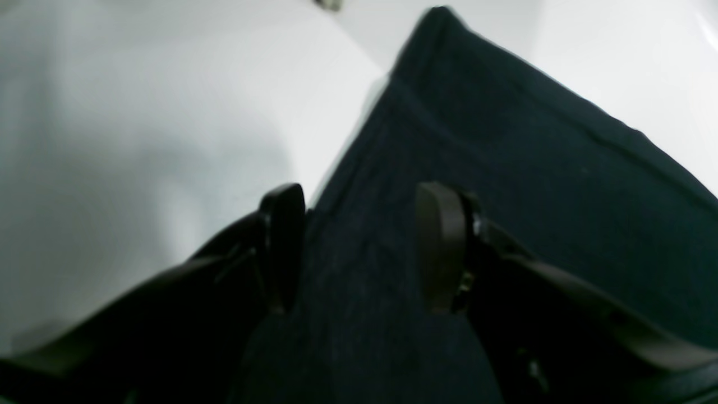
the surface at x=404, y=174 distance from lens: 21.7 cm
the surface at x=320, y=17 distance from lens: 25.5 cm
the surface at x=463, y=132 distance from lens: 24.4 cm
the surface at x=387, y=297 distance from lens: 18.6 cm
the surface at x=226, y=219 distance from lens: 18.4 cm
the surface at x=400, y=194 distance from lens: 21.0 cm
